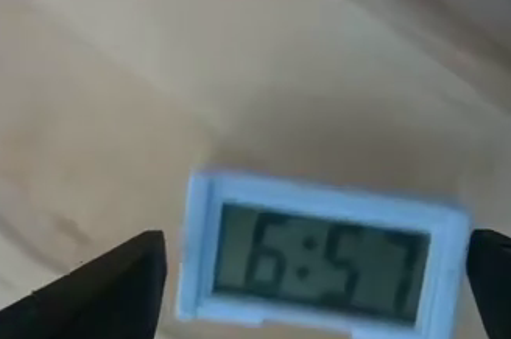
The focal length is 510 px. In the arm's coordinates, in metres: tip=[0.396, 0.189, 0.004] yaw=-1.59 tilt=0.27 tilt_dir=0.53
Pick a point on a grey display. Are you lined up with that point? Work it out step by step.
Grey display: at (320, 263)
Spot straight below the gripper: (321, 247)
Gap right in the picture ≈ 0.000 m
Gap up in the picture ≈ -0.004 m
Picture right, in the arm's axes = (cos(yaw), sin(yaw)) = (cos(-1.59), sin(-1.59)) = (-0.019, -1.000)
Picture up, in the arm's axes = (-sin(yaw), cos(yaw)) = (1.000, -0.019)
Move = gap right × picture right + gap up × picture up = 0.000 × (-0.019, -1.000) + (-0.004) × (1.000, -0.019) = (-0.004, 0.000) m
Goal = tip + move = (0.396, 0.189) + (-0.004, 0.000) = (0.392, 0.189) m
Distance to move = √((-0.004)² + 0.000²) = 0.004 m
Lined up (within 0.02 m)? 0.004 < 0.02, so yes
